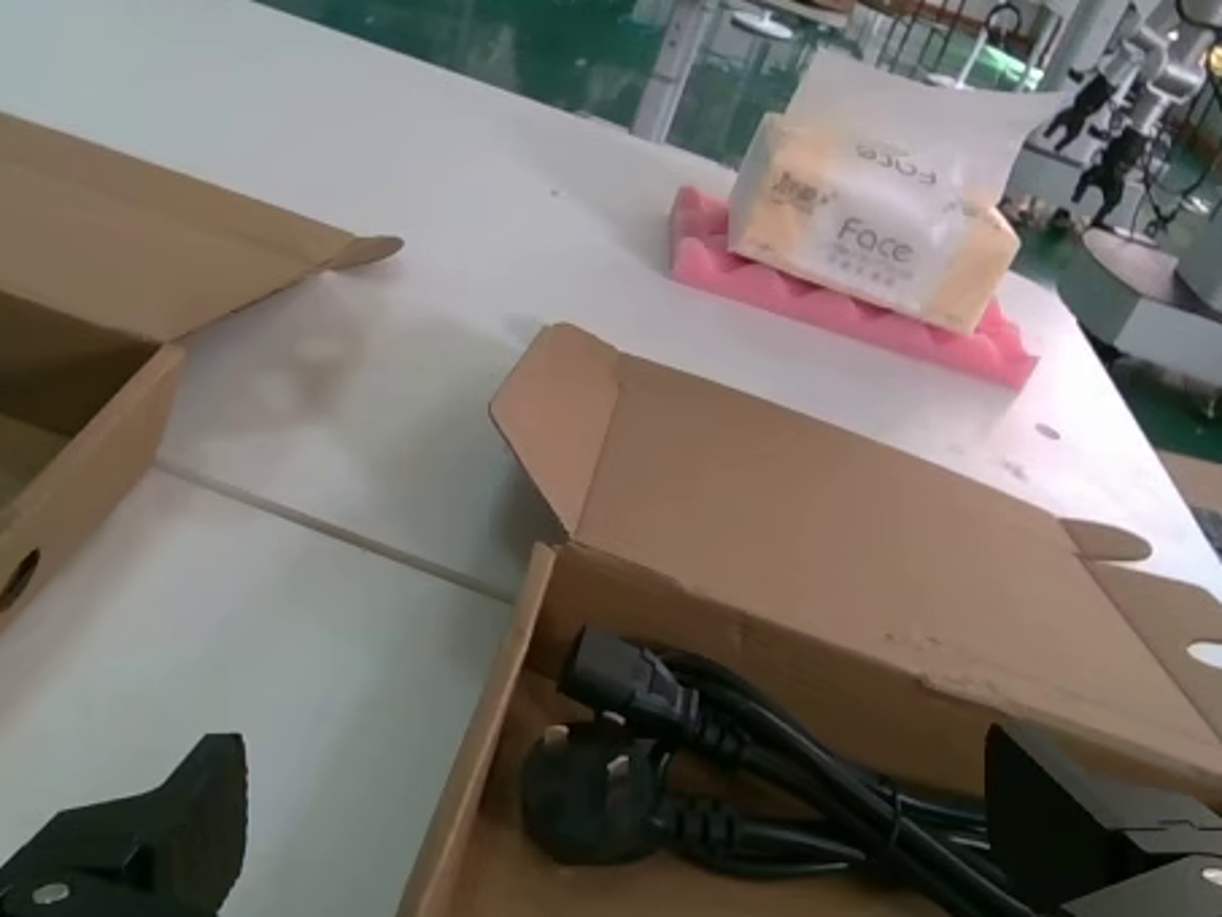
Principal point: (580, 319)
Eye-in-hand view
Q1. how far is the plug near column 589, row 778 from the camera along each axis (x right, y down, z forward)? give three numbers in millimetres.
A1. 3, 119, 272

